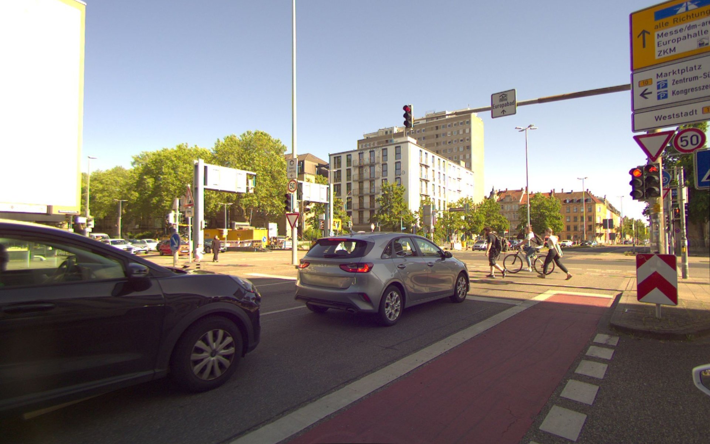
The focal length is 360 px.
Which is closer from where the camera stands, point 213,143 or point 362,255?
point 362,255

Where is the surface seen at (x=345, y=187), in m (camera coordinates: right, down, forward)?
(-2.37, -7.22, 73.20)

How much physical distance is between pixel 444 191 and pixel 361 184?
65.9 feet

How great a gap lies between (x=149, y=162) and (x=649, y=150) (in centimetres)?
8610

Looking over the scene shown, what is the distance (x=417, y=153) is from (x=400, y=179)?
6880 mm

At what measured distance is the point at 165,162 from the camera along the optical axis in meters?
75.0

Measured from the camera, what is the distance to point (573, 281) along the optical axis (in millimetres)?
10884

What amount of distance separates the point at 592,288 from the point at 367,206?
60.9 meters

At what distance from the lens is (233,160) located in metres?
64.4

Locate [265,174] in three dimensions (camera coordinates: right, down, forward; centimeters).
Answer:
(-1614, -844, 6386)

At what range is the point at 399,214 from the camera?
2325 inches

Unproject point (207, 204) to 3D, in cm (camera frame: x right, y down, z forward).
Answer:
(-2861, -373, 6918)

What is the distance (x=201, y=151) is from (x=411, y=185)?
46.2 metres

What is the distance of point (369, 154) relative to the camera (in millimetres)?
73414

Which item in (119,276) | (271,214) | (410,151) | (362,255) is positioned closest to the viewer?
(119,276)

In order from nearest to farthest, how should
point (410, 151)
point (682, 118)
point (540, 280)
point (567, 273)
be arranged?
point (682, 118) → point (540, 280) → point (567, 273) → point (410, 151)

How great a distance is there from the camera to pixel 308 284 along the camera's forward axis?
19.1ft

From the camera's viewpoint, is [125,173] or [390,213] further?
[125,173]

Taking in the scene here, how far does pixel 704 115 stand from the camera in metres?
8.50

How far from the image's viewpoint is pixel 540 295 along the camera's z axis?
27.6 ft

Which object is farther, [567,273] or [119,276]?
[567,273]

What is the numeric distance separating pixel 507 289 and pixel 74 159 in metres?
30.2

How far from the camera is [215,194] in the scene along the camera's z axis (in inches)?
2480
